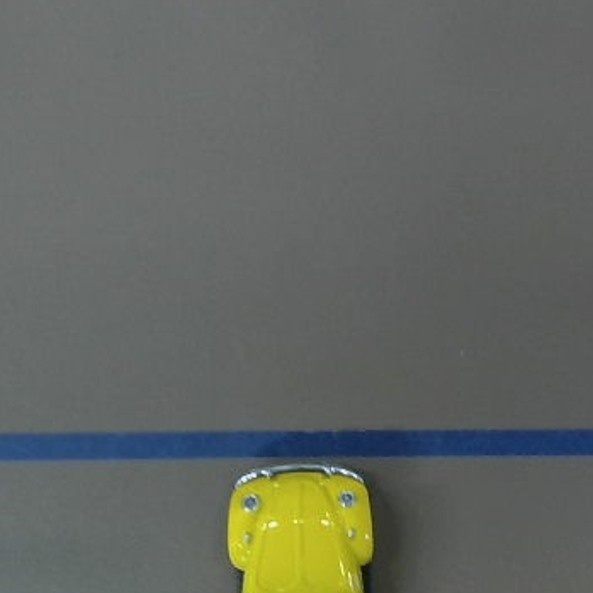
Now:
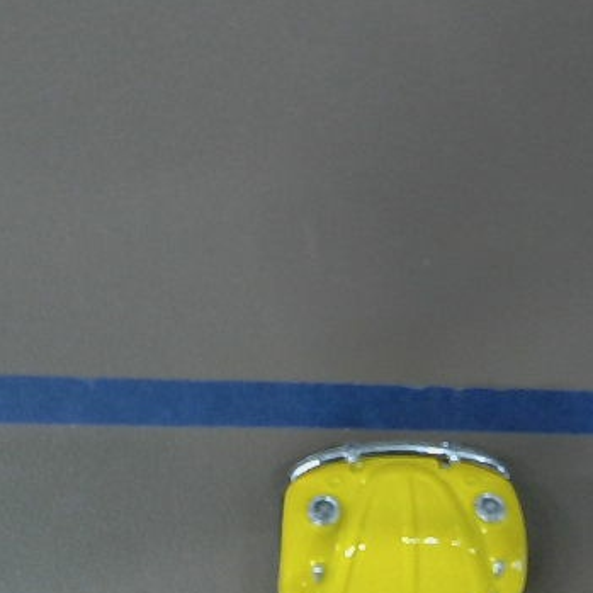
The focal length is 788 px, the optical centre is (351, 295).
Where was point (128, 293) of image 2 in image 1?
[139, 384]
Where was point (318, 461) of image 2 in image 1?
[250, 476]
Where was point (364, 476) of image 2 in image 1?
[276, 483]
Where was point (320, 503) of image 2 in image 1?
[248, 499]
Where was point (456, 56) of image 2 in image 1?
[314, 245]
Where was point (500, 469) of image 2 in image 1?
[356, 477]
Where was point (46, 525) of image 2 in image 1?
[98, 521]
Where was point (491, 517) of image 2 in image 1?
[347, 504]
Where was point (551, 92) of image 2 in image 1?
[371, 260]
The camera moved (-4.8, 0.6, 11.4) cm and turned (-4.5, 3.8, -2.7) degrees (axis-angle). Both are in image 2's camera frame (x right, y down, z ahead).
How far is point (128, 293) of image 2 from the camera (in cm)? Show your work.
Same point in image 1: (139, 384)
Lens distortion: small
With the camera's turn undone = (139, 384) rotated by (4.5, -3.8, 2.7) degrees = (81, 311)
Disparity in x = 81 - 128 = -47 px
Pixels from centre = 81 - 351 = -270 px
Depth = (focal length * move right - pixels from centre * move ahead) / disparity = (788 * (-4.8) - (-270) * 11.4) / (-47) = (-3782.4 - (-3078)) / (-47) = -704.4 / (-47) = 15.0 cm
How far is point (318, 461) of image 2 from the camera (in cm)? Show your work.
Same point in image 1: (250, 476)
Lens distortion: small
With the camera's turn undone = (250, 476) rotated by (4.5, -3.8, 2.7) degrees = (191, 407)
Disparity in x = 191 - 318 = -127 px
Pixels from centre = 191 - 351 = -160 px
Depth = (focal length * move right - pixels from centre * move ahead) / disparity = (788 * (-4.8) - (-160) * 11.4) / (-127) = (-3782.4 - (-1824)) / (-127) = -1958.4 / (-127) = 15.4 cm
